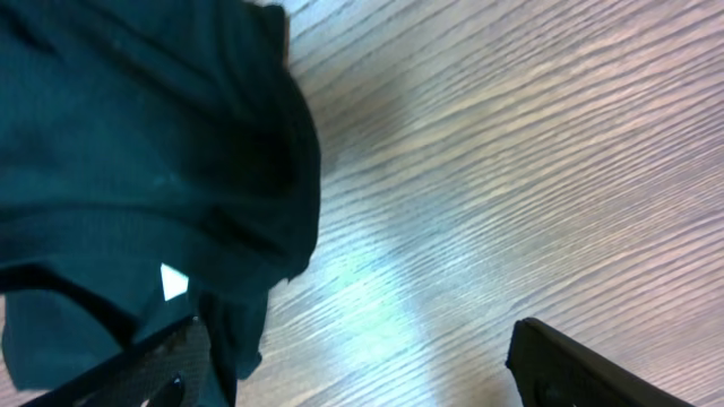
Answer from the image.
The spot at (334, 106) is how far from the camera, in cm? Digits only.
22.2
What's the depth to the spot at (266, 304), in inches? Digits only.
10.6
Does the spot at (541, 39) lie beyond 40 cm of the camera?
nope
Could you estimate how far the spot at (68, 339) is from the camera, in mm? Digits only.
262
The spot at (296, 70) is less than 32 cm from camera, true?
yep
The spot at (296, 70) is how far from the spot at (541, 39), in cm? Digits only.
14.6
